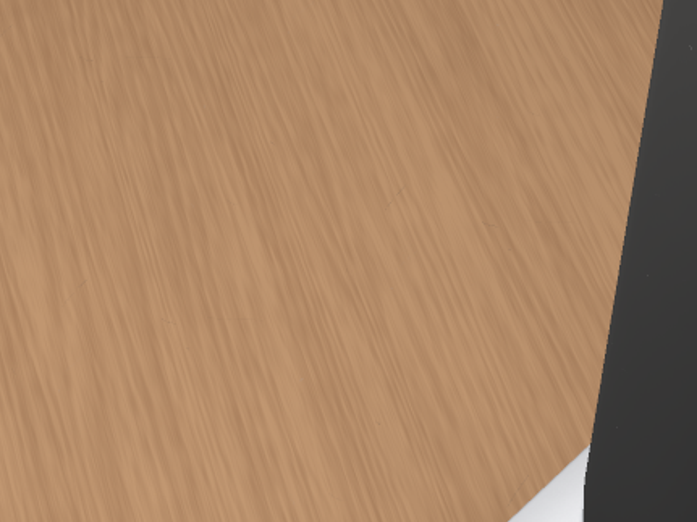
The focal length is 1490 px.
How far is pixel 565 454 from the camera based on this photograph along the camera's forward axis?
0.641m

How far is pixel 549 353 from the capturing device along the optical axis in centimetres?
66.5

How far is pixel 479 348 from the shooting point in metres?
0.666

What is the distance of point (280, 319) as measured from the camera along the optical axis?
2.213 feet

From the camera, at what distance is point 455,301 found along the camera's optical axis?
26.69 inches

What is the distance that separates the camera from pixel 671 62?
256 mm

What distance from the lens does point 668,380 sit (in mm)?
320

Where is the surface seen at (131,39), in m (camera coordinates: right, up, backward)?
(-0.109, 0.112, -0.752)

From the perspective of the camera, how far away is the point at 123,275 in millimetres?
686

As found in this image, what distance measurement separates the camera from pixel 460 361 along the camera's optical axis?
66.3cm
